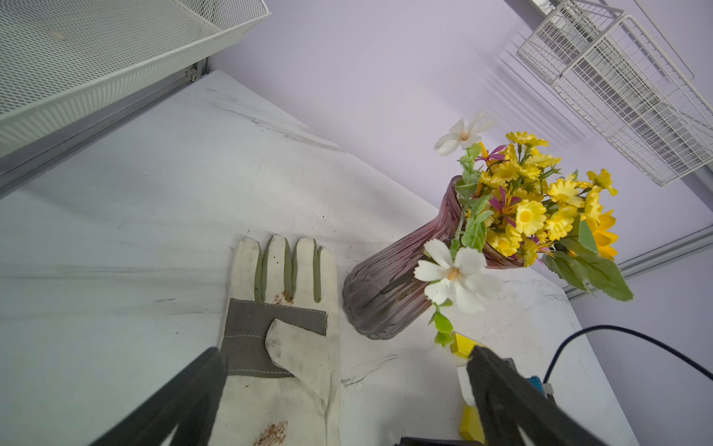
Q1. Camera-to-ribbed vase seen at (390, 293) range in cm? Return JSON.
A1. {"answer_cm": 30.0}

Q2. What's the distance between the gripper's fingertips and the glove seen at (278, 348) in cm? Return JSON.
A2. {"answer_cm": 21.4}

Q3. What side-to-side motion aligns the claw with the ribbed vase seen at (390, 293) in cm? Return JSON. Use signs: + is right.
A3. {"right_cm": 4.8}

